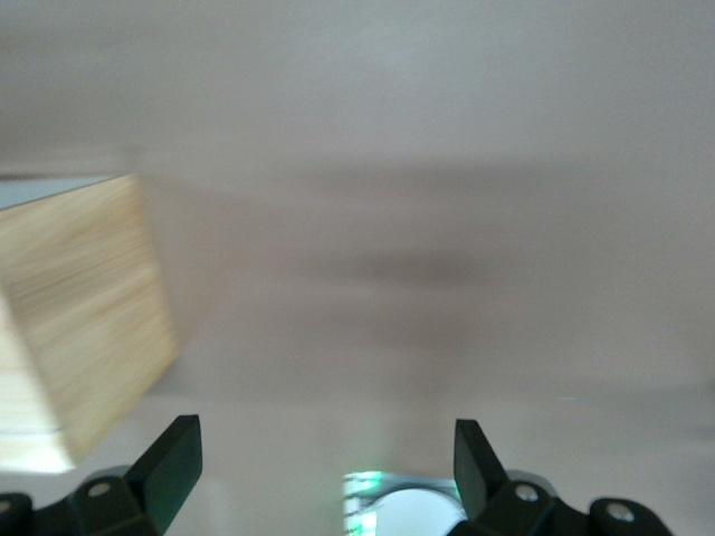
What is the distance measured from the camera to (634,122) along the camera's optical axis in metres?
0.415

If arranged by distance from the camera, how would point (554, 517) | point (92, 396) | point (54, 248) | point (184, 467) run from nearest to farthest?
point (554, 517) < point (184, 467) < point (54, 248) < point (92, 396)

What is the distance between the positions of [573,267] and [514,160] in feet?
0.462

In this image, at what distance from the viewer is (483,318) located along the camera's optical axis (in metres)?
0.516

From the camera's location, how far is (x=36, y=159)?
504 millimetres

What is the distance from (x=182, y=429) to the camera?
137 millimetres

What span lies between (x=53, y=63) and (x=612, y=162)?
593 mm

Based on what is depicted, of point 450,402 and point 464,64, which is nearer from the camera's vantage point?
point 464,64

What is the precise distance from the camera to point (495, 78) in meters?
0.414

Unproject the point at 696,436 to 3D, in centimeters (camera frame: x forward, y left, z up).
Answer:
(54.4, -42.7, -21.1)

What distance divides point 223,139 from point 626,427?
605 mm

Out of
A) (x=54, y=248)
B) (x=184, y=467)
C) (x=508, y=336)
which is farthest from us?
(x=508, y=336)

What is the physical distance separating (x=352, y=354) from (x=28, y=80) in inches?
18.97

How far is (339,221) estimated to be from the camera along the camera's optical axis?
49.0 cm

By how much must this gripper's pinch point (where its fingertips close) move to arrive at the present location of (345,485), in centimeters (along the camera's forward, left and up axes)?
(48.4, 1.1, -26.5)

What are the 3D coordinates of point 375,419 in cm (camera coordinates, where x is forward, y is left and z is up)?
(59.3, -2.1, -20.6)

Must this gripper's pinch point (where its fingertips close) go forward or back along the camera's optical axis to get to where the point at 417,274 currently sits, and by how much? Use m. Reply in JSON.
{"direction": "forward", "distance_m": 0.340}

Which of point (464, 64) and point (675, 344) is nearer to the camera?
point (464, 64)

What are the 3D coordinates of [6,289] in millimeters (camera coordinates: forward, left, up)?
(356, 295, -17)

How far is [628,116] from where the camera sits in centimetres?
41.3

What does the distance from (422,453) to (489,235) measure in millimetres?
331

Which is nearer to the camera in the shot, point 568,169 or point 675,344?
point 568,169

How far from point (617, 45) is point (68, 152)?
0.585 metres

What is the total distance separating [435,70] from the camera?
16.42 inches

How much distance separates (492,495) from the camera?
0.368ft

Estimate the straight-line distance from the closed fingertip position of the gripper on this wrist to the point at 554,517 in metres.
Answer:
0.085

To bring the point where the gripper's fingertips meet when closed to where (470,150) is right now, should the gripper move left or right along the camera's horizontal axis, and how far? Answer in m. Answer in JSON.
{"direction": "right", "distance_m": 0.124}
